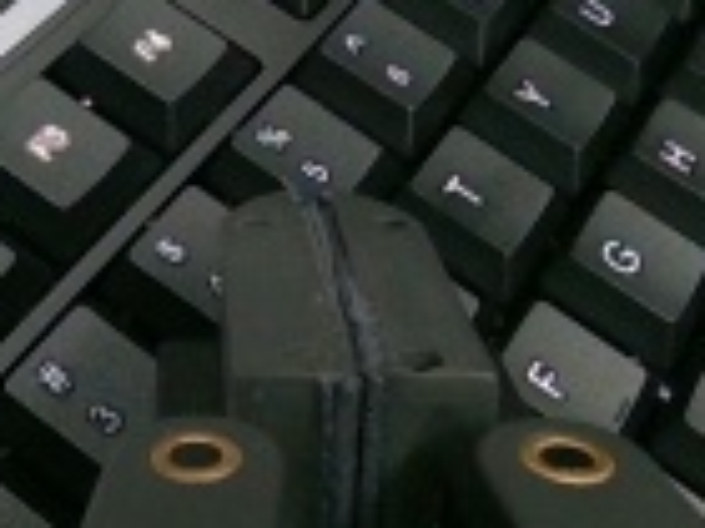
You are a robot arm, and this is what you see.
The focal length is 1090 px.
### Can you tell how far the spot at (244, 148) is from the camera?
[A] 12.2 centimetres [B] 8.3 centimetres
A

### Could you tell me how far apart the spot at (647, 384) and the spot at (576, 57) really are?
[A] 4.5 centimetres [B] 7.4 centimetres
A

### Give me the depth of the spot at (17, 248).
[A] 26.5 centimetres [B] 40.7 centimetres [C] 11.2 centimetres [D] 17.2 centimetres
C

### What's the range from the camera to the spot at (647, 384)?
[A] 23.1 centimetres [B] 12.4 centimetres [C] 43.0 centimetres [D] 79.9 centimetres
B

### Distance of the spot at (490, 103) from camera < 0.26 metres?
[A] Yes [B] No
A

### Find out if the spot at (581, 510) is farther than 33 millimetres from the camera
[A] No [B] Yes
B

